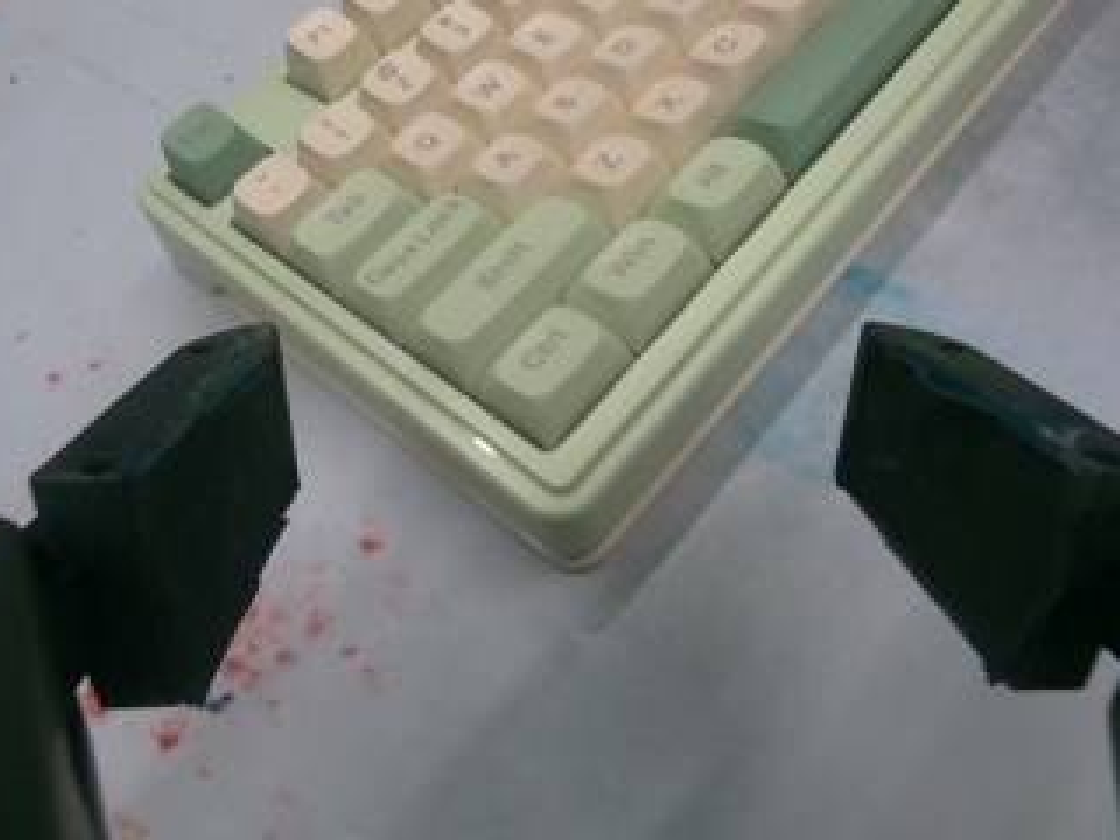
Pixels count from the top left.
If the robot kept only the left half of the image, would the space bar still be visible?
no
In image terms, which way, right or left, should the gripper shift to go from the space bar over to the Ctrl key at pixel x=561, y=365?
left
